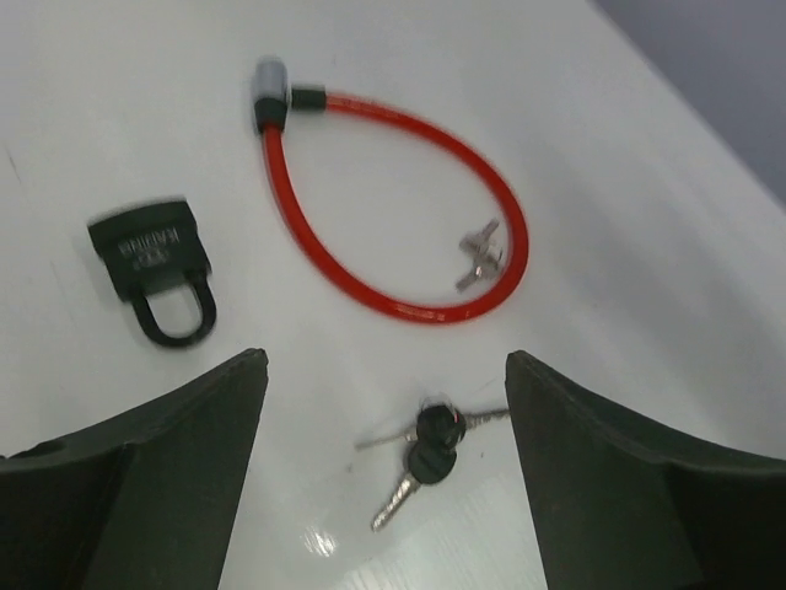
Compared with the fingertips, the black padlock at (155, 252) sits off to the side by 13.5 centimetres left.
From the viewpoint of this photo, the black padlock at (155, 252) is 27.5 centimetres away.
